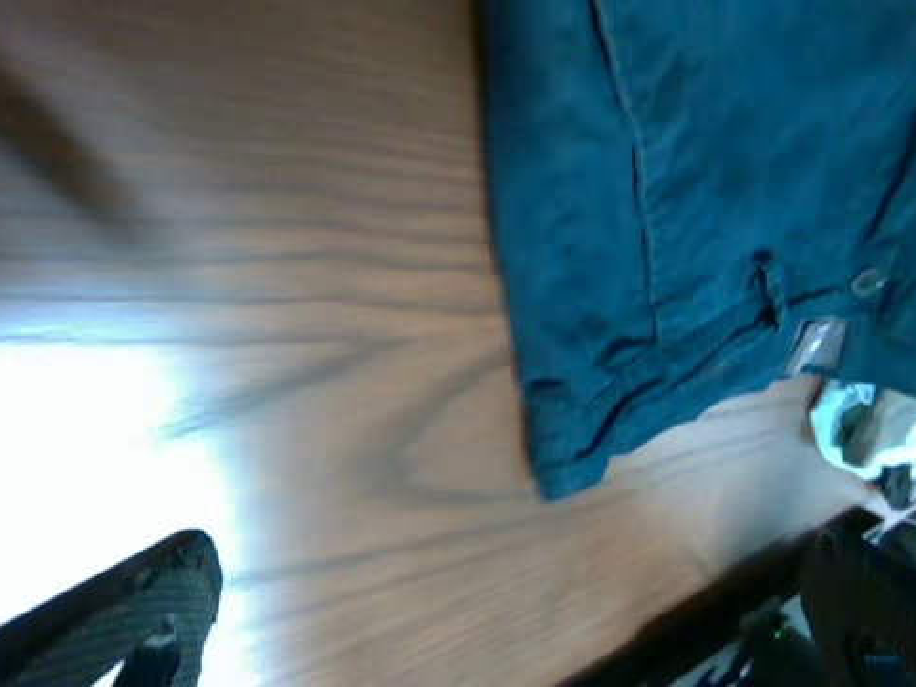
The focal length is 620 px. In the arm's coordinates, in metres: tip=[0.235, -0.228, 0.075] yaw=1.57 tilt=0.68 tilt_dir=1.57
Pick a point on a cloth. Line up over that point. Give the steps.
Cloth: at (779, 163)
Where the gripper would land: (291, 356)
Offset right in the image ≈ 0.204 m
Offset up in the image ≈ 0.029 m
Image right, in the arm's axes = (cos(yaw), sin(yaw)) = (cos(1.57), sin(1.57)) = (0.001, 1.000)
Image up, in the arm's axes = (-sin(yaw), cos(yaw)) = (-1.000, 0.001)
Move = offset right × image right + offset up × image up = 0.204 × (0.001, 1.000) + 0.029 × (-1.000, 0.001) = (-0.029, 0.204) m
Target = tip + move = (0.235, -0.228) + (-0.029, 0.204) = (0.206, -0.024) m
Distance to move = √((-0.029)² + 0.204²) = 0.206 m
Lined up before the move (within 0.02 m)? 0.206 ≥ 0.02, so no
